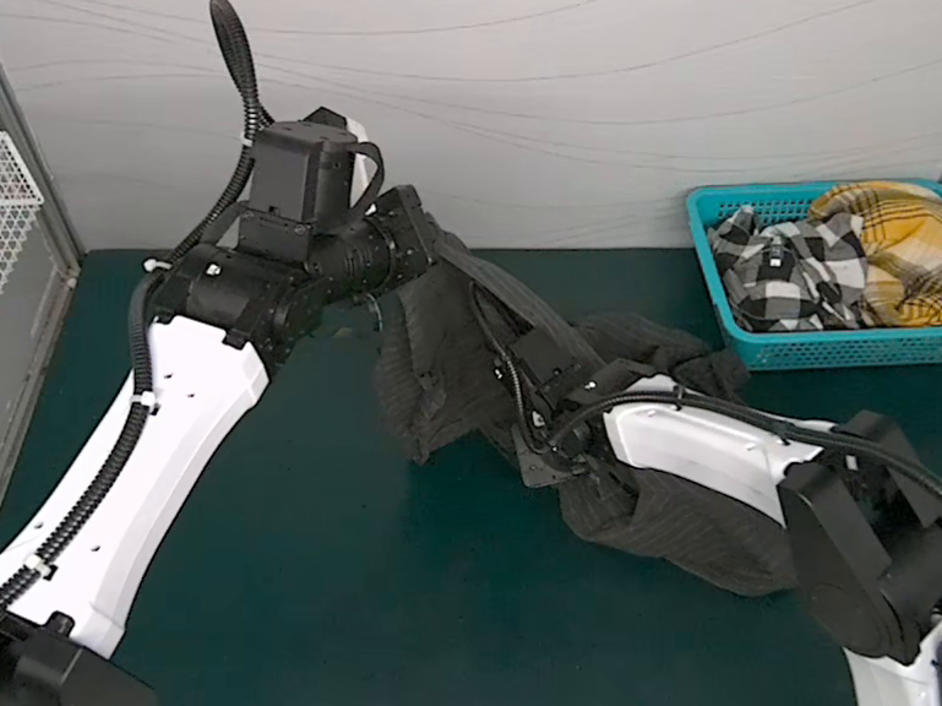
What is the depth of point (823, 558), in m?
0.539
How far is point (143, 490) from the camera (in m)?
0.467
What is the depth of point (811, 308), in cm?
106.9
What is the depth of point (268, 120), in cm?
68.0
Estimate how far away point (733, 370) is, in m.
1.051
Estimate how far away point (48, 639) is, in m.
0.423
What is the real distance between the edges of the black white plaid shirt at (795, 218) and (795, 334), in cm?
16.9
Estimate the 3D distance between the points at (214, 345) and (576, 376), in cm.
37.0
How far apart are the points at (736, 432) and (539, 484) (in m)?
0.311
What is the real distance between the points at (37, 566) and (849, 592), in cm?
44.8
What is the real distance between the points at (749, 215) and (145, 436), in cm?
92.4
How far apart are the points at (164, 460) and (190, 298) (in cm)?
10.6
